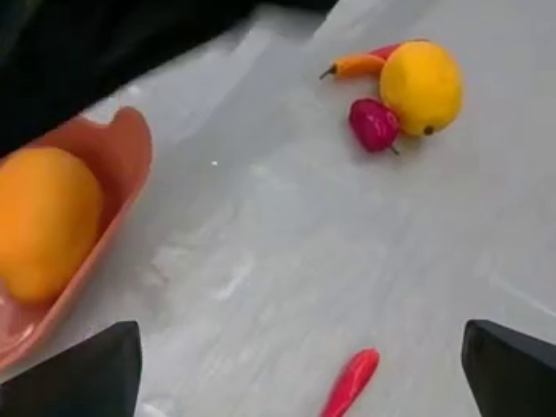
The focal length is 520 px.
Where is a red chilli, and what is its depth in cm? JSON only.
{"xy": [357, 371], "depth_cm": 29.3}
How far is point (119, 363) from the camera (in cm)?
9.3
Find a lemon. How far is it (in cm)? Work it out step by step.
Pixel: (420, 75)
Edges: (397, 50), (448, 123)
Size in the image = √((448 − 397)² + (123 − 50)²) = 89 px
Actual size ≈ 6.1 cm
Distance from the camera = focal length × actual size / size in the image = 520 × 6.1 / 89 = 35.6 cm
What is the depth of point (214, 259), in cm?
30.5
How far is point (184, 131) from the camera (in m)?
0.326
